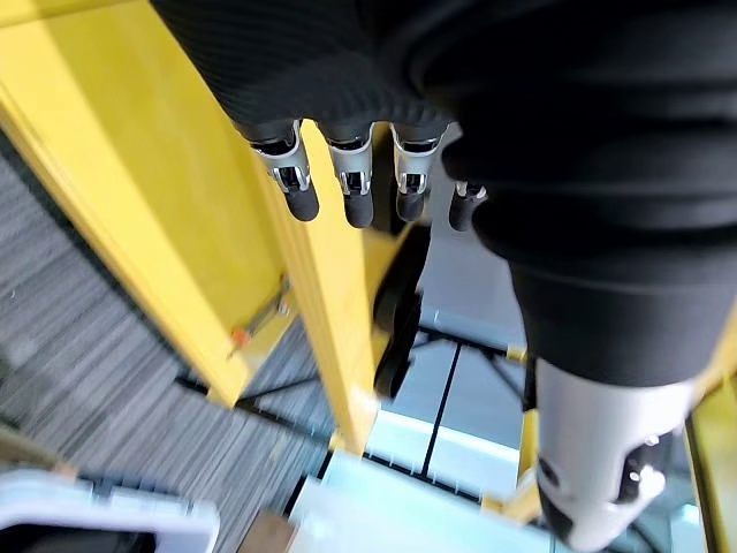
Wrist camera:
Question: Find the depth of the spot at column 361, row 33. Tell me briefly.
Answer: The range from the camera to the spot at column 361, row 33 is 6.6 cm.

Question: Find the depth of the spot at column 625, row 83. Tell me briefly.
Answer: The range from the camera to the spot at column 625, row 83 is 4.5 cm.

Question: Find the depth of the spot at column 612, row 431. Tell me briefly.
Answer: The range from the camera to the spot at column 612, row 431 is 7.3 cm.

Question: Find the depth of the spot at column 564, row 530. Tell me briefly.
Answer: The range from the camera to the spot at column 564, row 530 is 10.2 cm.

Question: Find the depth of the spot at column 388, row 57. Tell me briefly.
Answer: The range from the camera to the spot at column 388, row 57 is 6.1 cm.

